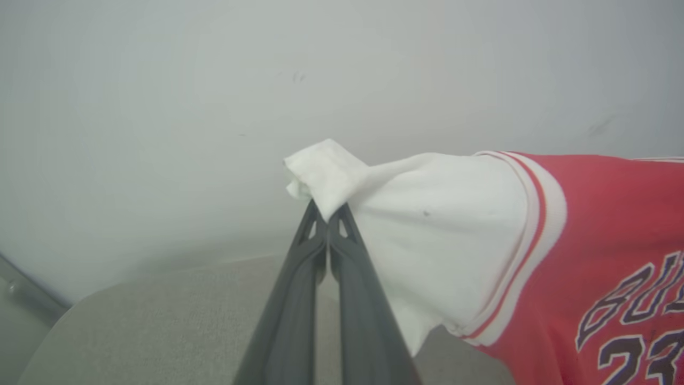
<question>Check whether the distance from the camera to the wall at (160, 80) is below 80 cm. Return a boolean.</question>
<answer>True</answer>
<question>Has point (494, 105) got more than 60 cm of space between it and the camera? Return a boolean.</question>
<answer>False</answer>
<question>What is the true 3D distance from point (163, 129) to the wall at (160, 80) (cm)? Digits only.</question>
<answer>8.4</answer>
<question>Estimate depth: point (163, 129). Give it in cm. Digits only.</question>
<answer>43.5</answer>
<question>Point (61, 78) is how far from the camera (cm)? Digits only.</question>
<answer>36.4</answer>
